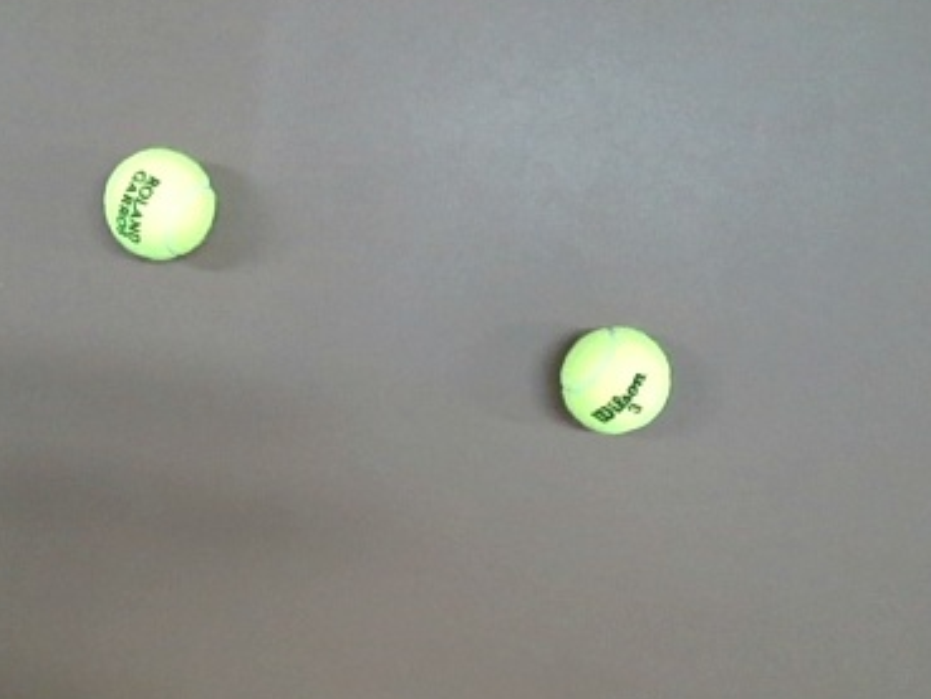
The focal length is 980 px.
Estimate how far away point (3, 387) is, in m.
0.666
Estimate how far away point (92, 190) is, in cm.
64.7
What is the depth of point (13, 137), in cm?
64.2
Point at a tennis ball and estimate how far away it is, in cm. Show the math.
Pixel: (157, 190)
Edge pixels: (104, 203), (215, 203)
Apparent size = 215 - 104 = 111 px
Actual size ~ 6.7 cm
Depth = focal length * actual size / apparent size = 980 * 6.7 / 111 = 59.2 cm
